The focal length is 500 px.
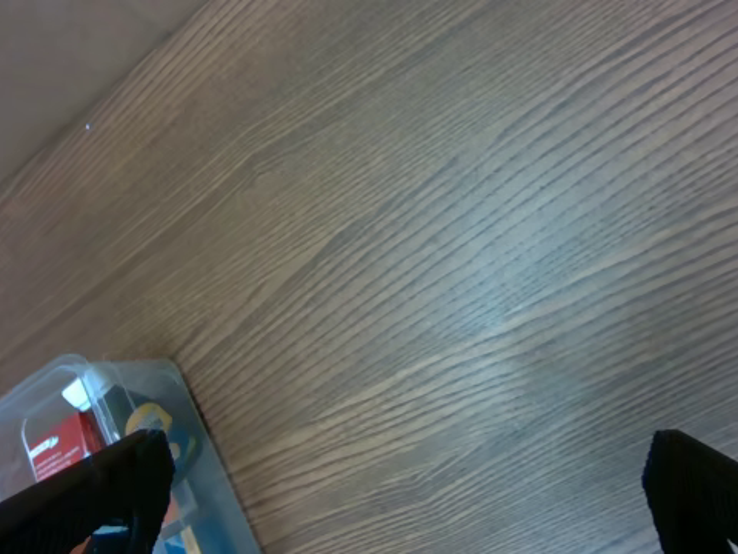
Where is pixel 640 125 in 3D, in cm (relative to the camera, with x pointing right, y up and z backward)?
(18.3, 10.2, -32.2)

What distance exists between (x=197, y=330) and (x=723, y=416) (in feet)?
1.345

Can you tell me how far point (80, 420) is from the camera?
1.322 ft

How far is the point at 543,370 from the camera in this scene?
34.3 cm

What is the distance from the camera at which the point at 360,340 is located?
396mm

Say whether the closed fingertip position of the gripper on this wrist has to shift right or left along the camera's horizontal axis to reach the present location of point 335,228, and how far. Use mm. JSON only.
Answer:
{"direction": "left", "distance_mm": 32}

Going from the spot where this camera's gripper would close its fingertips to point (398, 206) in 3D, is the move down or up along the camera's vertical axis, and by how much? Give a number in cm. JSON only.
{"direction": "up", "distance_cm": 8.9}

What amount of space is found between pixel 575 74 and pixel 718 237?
0.145 m

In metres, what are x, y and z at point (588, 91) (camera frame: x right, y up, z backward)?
(0.152, 0.129, -0.335)

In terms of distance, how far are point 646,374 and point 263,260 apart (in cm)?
30.6

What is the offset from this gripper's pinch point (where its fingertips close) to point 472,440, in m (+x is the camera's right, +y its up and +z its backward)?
(0.070, -0.085, -0.265)

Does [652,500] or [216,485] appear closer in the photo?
[652,500]

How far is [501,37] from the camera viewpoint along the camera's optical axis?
0.359m

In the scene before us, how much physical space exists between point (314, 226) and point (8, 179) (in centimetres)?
36.8

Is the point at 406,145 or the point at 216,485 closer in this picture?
the point at 406,145

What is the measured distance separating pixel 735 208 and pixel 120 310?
20.18 inches

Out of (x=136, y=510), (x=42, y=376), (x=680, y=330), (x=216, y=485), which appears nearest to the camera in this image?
(x=136, y=510)

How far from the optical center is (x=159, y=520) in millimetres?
96

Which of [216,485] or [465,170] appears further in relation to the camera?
[216,485]

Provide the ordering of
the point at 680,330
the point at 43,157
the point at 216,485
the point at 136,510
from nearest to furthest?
the point at 136,510 < the point at 680,330 < the point at 216,485 < the point at 43,157

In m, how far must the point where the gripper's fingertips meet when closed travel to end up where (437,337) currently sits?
0.281

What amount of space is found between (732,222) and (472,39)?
220 millimetres

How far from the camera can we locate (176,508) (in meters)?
0.400

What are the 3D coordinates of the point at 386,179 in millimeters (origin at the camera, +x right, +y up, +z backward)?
(15, 77, -391)

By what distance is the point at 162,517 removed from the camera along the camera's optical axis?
0.097m

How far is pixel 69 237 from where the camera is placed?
0.519 metres

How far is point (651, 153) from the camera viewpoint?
0.319 meters
